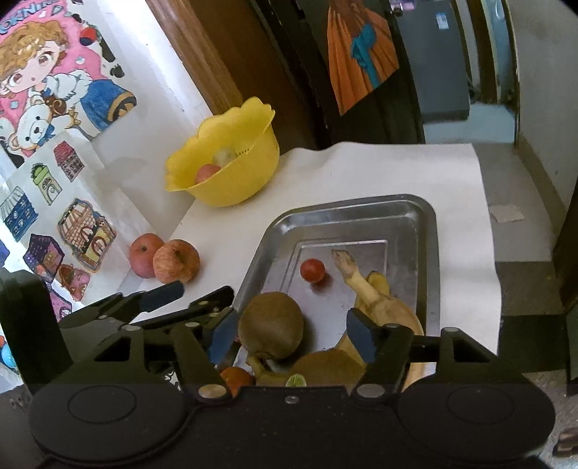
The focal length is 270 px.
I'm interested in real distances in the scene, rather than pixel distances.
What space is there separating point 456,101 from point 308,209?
1741 mm

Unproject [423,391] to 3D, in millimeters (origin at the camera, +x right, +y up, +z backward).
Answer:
(31, -34, -51)

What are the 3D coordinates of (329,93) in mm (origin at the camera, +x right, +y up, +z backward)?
(110, 452, -687)

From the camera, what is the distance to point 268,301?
239 mm

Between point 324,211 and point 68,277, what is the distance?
38.7cm

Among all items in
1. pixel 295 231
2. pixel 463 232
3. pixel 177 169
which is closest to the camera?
pixel 463 232

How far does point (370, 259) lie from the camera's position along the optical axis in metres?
0.269

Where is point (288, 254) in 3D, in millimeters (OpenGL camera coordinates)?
(-4, -7, -324)

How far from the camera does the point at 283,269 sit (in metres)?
0.312

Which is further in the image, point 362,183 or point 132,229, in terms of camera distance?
point 132,229

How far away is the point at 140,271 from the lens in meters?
0.383

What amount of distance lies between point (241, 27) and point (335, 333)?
0.599 meters

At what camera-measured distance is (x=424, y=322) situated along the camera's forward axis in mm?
193

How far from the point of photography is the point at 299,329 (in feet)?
0.754

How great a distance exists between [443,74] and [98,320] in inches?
74.64

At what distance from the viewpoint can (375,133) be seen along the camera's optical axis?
93.4 cm

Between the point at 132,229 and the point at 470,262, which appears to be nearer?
the point at 470,262

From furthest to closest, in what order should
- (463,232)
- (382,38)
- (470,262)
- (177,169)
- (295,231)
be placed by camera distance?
(382,38), (177,169), (295,231), (463,232), (470,262)

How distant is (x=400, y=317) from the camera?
16.8cm

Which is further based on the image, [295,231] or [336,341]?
[295,231]

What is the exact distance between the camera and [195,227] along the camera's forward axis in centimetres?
45.8

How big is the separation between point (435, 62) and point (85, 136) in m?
1.746

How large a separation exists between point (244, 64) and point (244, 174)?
274 mm
